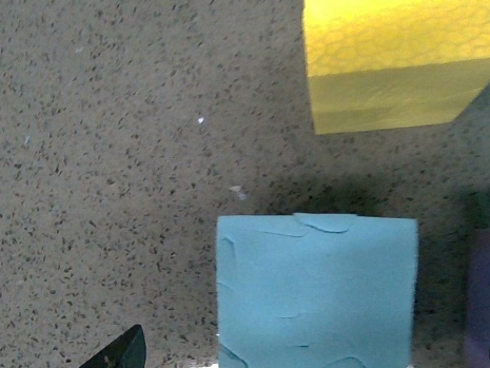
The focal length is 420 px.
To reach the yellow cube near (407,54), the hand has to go right.
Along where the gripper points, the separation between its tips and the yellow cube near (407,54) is 5.1 centimetres.
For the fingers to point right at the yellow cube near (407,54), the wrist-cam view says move up.
